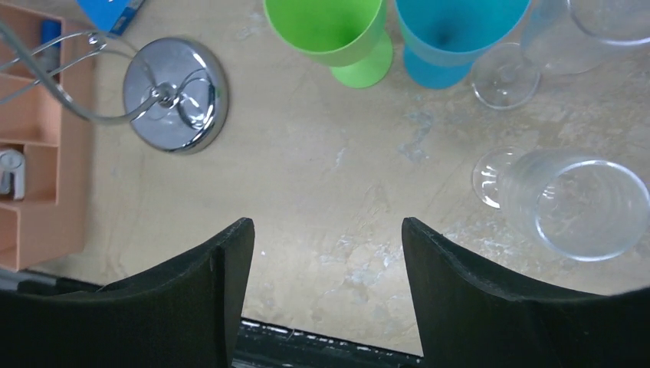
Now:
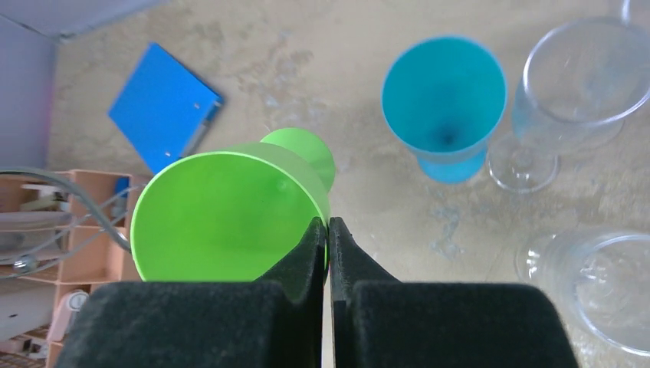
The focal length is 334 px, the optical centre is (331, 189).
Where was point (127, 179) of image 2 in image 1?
[58, 24]
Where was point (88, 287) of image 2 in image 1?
[21, 146]
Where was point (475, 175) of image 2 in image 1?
[457, 84]
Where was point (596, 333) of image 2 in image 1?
[543, 240]
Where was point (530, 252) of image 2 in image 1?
[488, 166]
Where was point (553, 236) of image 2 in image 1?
[509, 154]
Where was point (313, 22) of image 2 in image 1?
out of view
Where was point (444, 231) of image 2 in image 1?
[414, 135]
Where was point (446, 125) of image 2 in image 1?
[446, 22]
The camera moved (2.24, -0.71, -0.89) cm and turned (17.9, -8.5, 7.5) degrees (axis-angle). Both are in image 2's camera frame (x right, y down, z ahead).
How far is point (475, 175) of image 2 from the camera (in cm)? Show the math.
In image 1: (457, 84)
Lens distortion: small
Without the rotation = (457, 84) rotated by (-17.9, 8.5, -7.5) degrees = (500, 170)
Parallax in x = 500 - 475 = 25 px
Pixels from centre = 500 - 331 = 169 px
Depth = (focal length * move right - pixels from centre * move ahead) / parallax = (334 * 2.24 - 169 * (-0.89)) / 25 = (748.16 - (-150.41)) / 25 = 898.57 / 25 = 35.9 cm
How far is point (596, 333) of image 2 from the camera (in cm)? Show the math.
In image 1: (543, 240)
Lens distortion: small
Without the rotation = (543, 240) rotated by (-17.9, 8.5, -7.5) degrees = (661, 330)
Parallax in x = 661 - 596 = 65 px
Pixels from centre = 661 - 331 = 330 px
Depth = (focal length * move right - pixels from centre * move ahead) / parallax = (334 * 2.24 - 330 * (-0.89)) / 65 = (748.16 - (-293.7)) / 65 = 1041.86 / 65 = 16.0 cm
